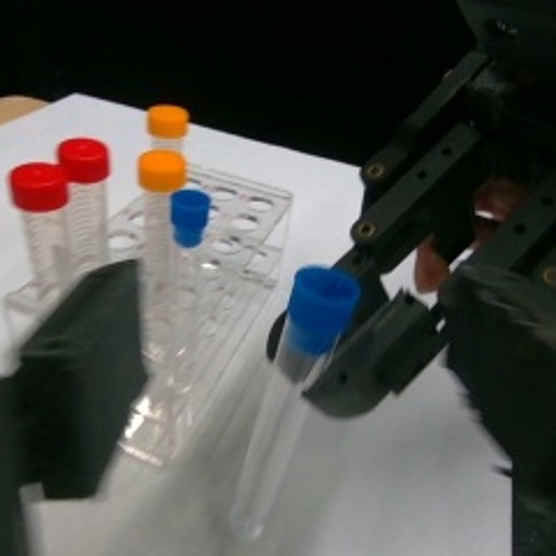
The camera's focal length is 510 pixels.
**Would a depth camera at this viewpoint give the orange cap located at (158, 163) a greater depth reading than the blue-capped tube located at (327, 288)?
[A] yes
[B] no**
A

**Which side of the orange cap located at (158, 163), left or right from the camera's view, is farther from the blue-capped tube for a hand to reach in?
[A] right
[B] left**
B

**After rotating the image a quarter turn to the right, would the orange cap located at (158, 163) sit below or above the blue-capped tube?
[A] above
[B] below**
A

